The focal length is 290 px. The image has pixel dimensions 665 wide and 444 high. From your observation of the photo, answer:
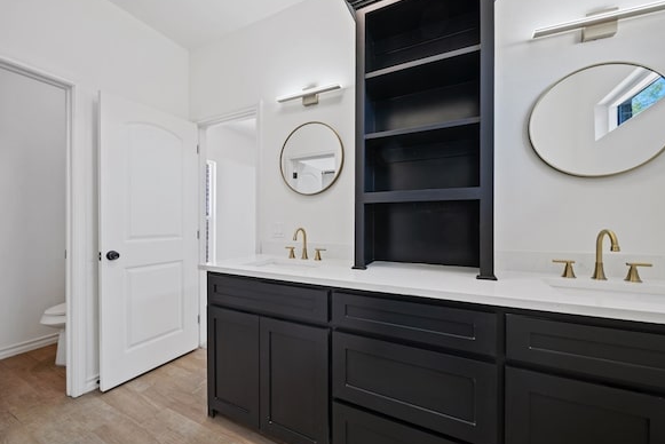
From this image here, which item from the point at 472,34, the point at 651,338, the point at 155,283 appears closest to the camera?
the point at 651,338

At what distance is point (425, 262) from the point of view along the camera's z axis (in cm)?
176

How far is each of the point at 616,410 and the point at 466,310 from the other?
482mm

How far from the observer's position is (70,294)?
189 cm

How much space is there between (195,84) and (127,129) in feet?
2.93

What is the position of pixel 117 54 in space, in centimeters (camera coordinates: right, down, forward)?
(-166, -129, 218)

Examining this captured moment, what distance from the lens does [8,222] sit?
8.00 ft

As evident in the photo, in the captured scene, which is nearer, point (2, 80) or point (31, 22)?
point (31, 22)

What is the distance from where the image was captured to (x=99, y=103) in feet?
6.47

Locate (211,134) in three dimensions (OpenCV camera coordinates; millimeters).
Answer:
(-1567, -1119, 3666)

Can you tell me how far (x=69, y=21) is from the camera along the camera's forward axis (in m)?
1.91

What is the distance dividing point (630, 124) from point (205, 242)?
3014 mm

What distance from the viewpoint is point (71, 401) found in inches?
71.1

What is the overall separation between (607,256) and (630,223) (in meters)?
0.18

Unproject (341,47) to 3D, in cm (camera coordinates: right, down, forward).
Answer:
(6, -121, 204)

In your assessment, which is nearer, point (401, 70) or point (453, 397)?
point (453, 397)

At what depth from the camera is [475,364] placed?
1.06 meters

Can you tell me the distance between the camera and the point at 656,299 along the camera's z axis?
1086 millimetres

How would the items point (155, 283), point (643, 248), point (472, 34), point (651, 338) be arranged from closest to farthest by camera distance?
point (651, 338), point (643, 248), point (472, 34), point (155, 283)

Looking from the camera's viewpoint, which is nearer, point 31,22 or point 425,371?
point 425,371

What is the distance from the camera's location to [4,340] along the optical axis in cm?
236

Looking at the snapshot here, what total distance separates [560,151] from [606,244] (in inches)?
19.1

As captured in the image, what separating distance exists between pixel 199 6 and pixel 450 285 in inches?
102
